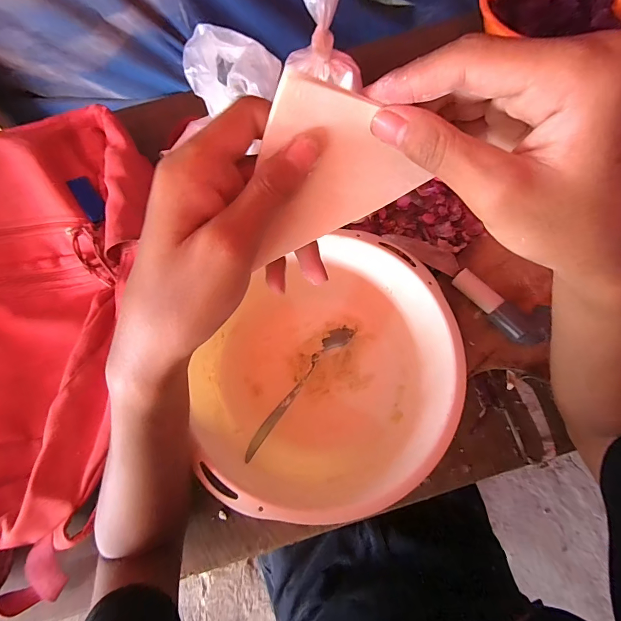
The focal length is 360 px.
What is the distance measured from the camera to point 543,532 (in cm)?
101.8

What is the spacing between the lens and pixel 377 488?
28.9 cm

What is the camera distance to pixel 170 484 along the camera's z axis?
25.2 cm

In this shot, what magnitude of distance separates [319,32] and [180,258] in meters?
0.395

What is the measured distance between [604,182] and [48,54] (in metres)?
0.872

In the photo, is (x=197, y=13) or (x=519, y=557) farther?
(x=519, y=557)

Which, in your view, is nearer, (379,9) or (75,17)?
(75,17)

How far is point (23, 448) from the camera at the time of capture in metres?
0.375

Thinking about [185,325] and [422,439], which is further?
[422,439]

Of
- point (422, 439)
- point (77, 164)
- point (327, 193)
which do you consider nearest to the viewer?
point (327, 193)

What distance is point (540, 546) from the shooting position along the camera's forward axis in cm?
101.0

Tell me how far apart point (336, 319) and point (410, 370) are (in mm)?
100

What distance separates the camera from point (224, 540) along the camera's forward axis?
35.7 cm

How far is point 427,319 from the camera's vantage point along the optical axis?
0.328 meters

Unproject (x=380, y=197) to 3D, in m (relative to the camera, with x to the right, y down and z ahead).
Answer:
(0.035, -0.056, 0.177)

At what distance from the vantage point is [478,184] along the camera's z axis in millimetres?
142

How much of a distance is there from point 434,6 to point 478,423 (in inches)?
32.65

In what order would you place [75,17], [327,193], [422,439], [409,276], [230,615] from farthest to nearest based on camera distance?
[230,615] > [75,17] > [409,276] > [422,439] > [327,193]

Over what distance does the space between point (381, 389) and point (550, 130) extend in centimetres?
29.7

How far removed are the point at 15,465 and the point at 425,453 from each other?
0.408 metres

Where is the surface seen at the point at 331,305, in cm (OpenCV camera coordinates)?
(2.4, -0.6, 41.1)

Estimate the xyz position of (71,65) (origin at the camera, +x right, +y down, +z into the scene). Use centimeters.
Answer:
(-44.4, -45.5, 66.2)

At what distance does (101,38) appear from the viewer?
2.038 ft
